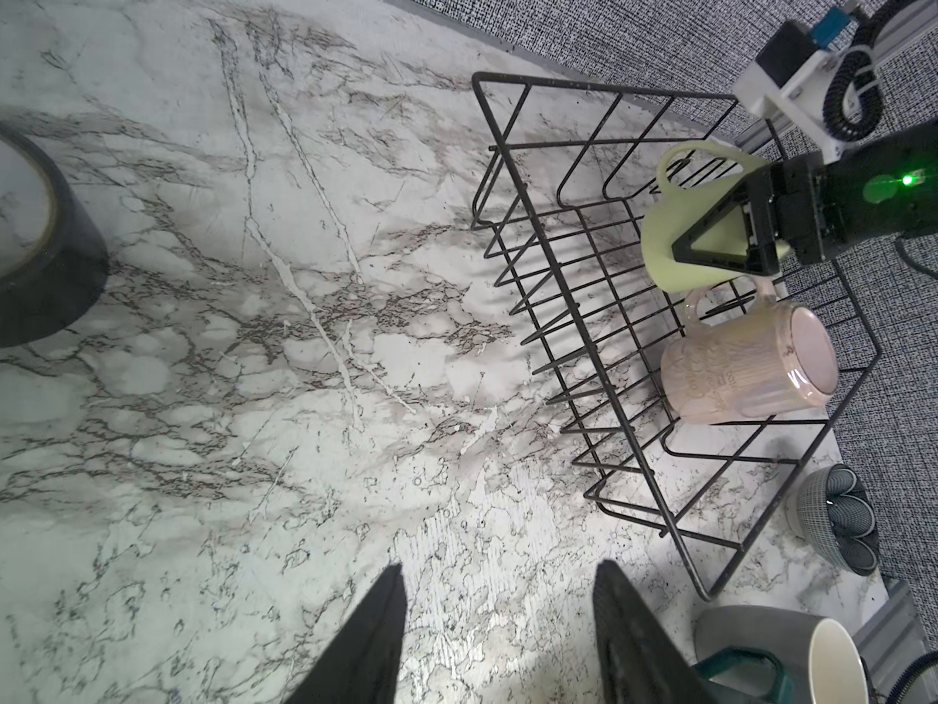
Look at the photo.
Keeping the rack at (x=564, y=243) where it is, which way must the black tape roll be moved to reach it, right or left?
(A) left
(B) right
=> B
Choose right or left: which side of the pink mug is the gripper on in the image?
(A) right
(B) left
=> B
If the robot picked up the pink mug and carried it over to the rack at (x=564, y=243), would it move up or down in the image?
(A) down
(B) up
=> B
